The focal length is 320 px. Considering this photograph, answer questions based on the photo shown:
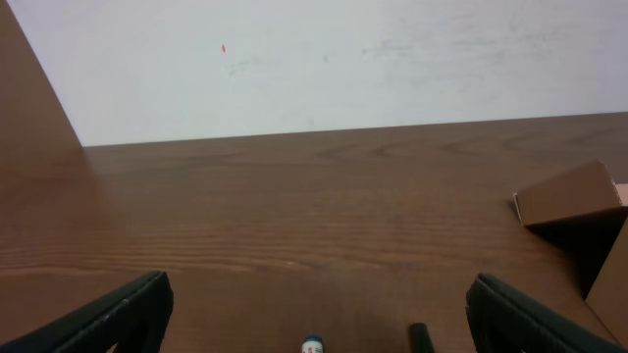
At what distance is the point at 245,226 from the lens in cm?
39.6

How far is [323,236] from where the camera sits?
0.366 meters

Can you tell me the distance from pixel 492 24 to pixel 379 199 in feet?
1.144

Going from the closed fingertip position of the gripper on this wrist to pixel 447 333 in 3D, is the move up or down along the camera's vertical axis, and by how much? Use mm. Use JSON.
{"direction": "down", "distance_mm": 91}

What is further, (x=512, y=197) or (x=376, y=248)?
(x=512, y=197)

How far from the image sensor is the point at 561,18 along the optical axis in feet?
1.619

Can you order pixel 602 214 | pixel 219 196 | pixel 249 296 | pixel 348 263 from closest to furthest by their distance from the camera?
pixel 602 214, pixel 249 296, pixel 348 263, pixel 219 196

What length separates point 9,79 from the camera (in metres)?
0.550

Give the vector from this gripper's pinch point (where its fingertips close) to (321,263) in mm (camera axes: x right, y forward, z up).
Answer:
(6, 236, -56)

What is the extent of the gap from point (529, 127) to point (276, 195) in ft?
1.481

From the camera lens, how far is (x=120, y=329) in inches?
2.91

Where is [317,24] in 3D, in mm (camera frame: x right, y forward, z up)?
(1, 523, 252)

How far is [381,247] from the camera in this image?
34.1 cm

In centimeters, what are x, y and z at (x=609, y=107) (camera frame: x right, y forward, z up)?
(52.2, 56.1, 12.4)

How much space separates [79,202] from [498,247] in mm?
579

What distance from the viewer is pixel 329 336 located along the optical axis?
26.0 centimetres

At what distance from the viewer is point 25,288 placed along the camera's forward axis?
1.115 feet

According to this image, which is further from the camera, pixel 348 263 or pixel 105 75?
pixel 105 75

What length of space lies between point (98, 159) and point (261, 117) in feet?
1.099

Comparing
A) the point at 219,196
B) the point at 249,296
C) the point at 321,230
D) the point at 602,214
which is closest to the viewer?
the point at 602,214

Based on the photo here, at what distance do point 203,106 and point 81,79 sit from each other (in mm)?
239

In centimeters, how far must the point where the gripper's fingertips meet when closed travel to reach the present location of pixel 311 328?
19.6

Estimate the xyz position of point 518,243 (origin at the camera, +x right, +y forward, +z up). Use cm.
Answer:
(20.8, 32.5, -6.9)

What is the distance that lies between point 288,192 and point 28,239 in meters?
0.350

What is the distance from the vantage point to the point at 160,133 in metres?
0.656

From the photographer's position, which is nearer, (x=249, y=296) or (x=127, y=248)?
(x=249, y=296)

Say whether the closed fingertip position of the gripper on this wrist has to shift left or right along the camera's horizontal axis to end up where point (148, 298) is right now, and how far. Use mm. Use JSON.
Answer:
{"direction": "left", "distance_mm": 45}
